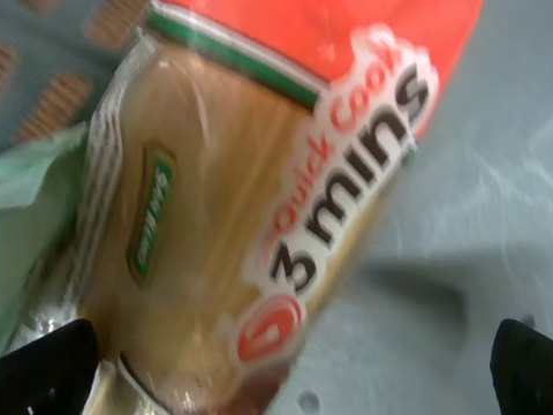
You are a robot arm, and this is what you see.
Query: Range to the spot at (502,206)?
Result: 4.1in.
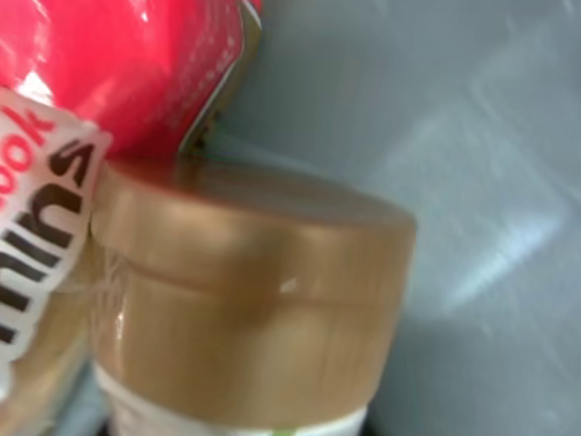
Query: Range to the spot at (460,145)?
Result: 5.1in.
